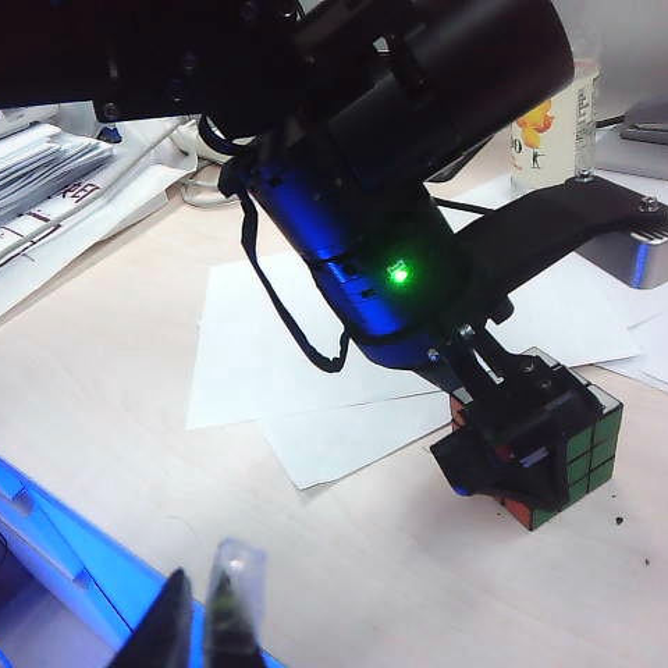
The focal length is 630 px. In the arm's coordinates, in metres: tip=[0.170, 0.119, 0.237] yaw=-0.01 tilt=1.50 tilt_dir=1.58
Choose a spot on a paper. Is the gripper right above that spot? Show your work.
Paper: at (320, 446)
Spot straight below the gripper: below the image
Gap right in the image: about -0.004 m
Gap up in the image: about 0.230 m
Image right, in the arm's axes = (cos(yaw), sin(yaw)) = (cos(-0.01), sin(-0.01)) = (1.000, -0.010)
Image up, in the arm's axes = (-sin(yaw), cos(yaw)) = (0.010, 1.000)
Move = gap right * image right + gap up * image up = -0.004 * (1.000, -0.010) + 0.230 * (0.010, 1.000) = (-0.002, 0.230) m
Goal = tip + move = (0.170, 0.119) + (-0.002, 0.230) = (0.168, 0.349) m
Length of the move = sqrt((-0.002)^2 + 0.230^2) = 0.230 m
Lined up (within 0.02 m)? 0.230 >= 0.02, so no
